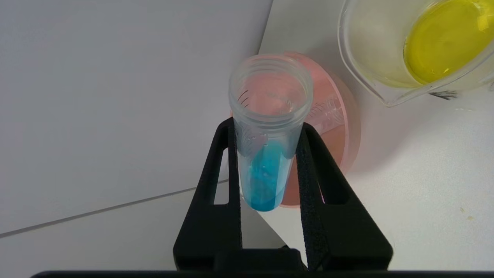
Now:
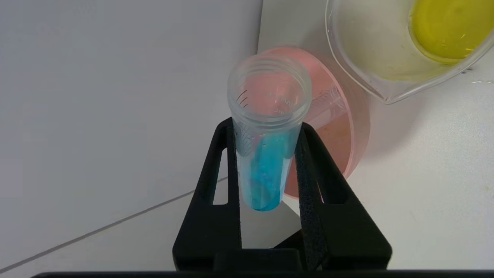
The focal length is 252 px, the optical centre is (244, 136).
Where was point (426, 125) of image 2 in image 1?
[411, 145]
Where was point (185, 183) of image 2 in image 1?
[166, 183]
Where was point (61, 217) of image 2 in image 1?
[28, 197]
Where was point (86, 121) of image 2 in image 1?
[79, 98]
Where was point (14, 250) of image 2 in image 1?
out of view
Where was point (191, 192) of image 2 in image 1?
[171, 193]
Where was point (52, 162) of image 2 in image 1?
[33, 134]
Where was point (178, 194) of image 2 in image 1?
[157, 194]
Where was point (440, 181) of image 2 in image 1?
[420, 201]
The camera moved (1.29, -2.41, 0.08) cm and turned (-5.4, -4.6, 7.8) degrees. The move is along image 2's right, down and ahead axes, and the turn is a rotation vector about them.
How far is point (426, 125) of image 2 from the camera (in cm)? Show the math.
Same point in image 1: (411, 145)
Lens distortion: small
With the camera's turn undone = (411, 145) rotated by (5.4, 4.6, -7.8) degrees = (441, 95)
Shift in y = 95 - 125 = -30 px
Pixels from centre = 95 - 136 = -41 px
Depth = (focal length * move down - pixels from centre * move ahead) / shift = (252 * (-2.41) - (-41) * 0.08) / (-30) = (-607.32 - (-3.28)) / (-30) = -604.04 / (-30) = 20.1 cm
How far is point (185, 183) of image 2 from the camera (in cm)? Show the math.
Same point in image 1: (166, 183)
Lens distortion: small
With the camera's turn undone = (166, 183) rotated by (5.4, 4.6, -7.8) degrees = (194, 167)
Shift in y = 167 - 183 = -16 px
Pixels from centre = 167 - 136 = 31 px
Depth = (focal length * move down - pixels from centre * move ahead) / shift = (252 * (-2.41) - 31 * 0.08) / (-16) = (-607.32 - 2.48) / (-16) = -609.8 / (-16) = 38.1 cm
